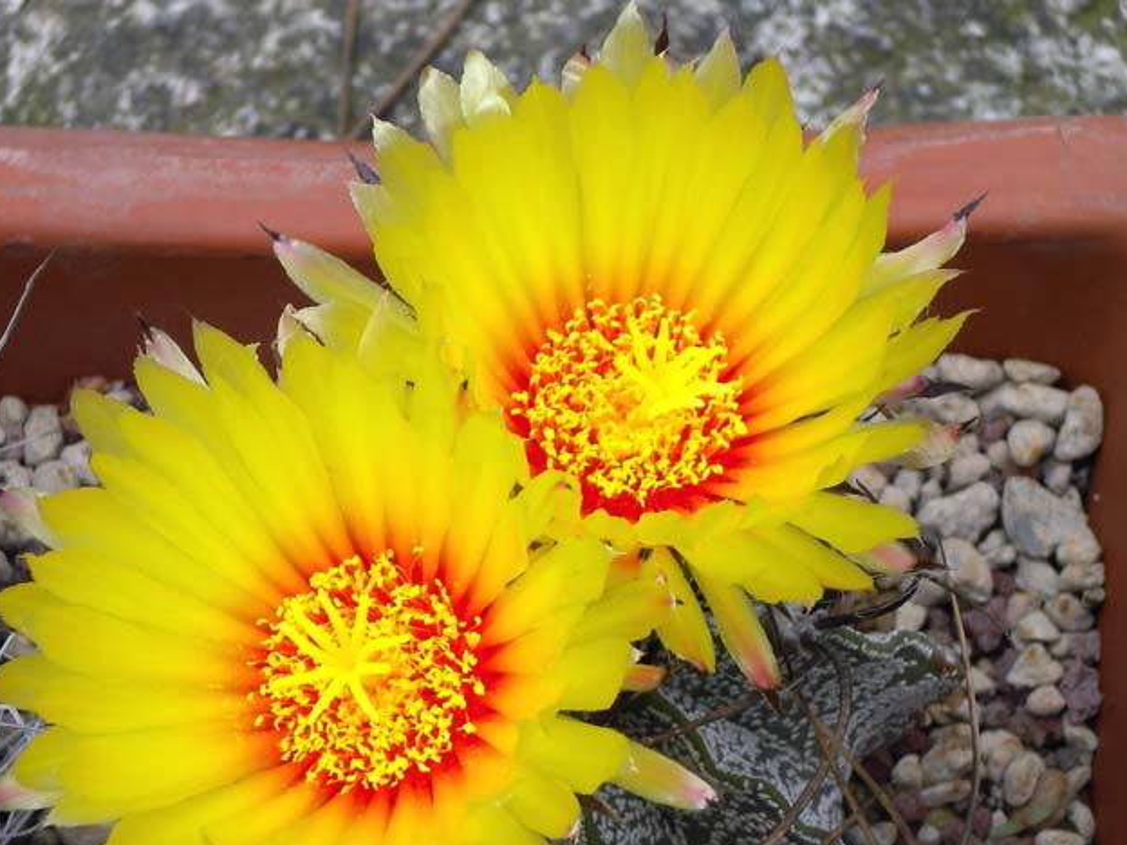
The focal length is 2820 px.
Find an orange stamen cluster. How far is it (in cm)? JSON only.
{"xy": [369, 676], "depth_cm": 27.2}
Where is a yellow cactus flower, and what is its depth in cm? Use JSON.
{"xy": [315, 672], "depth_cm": 26.9}
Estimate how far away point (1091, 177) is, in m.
0.348
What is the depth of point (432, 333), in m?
0.256
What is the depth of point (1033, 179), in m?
0.349
